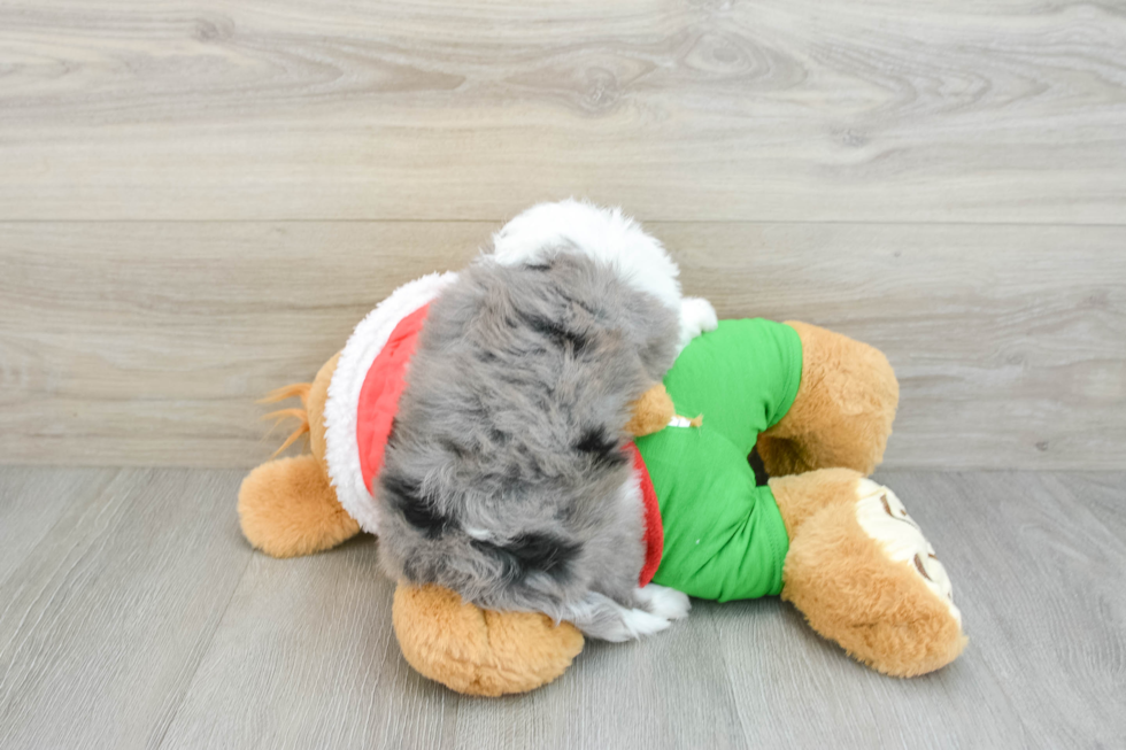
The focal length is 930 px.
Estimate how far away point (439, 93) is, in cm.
66.1
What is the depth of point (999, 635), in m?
0.603
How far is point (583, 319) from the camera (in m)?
0.535
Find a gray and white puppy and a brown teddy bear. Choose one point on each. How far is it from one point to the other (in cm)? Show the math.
Gray and white puppy: at (531, 441), depth: about 51.8 cm
Brown teddy bear: at (727, 550), depth: about 59.6 cm
Offset across the image: about 14.5 cm
Depth offset = 59.6 - 51.8 = 7.8 cm
Distance = sqrt(offset across the image^2 + depth offset^2) = sqrt(14.5^2 + 7.8^2) = 16.5 cm
